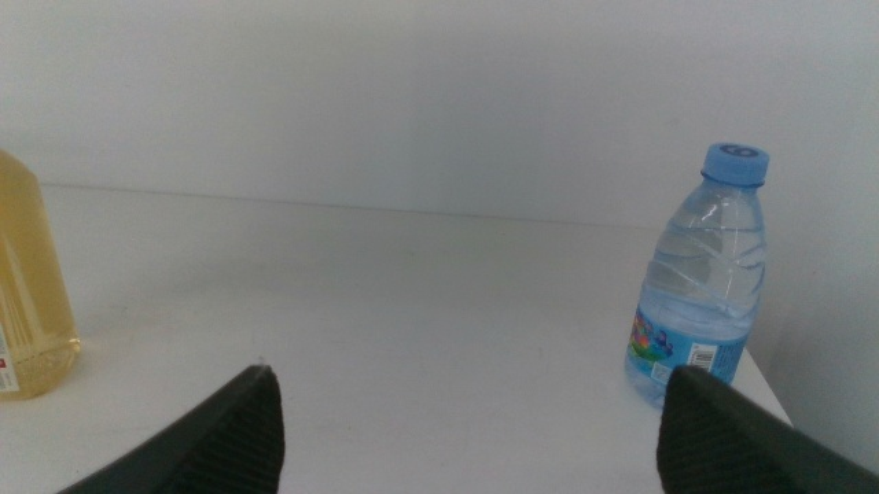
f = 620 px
Would the gripper still be short of the bottle at <703, 279> after advancing 40 centimetres in the direction it points? Reply YES or NO. NO.
From the wrist camera, does the bottle at <703, 279> show up left or right of the gripper? Reply in plain English. For alignment with the bottle at <703, 279>, the direction of travel is right.
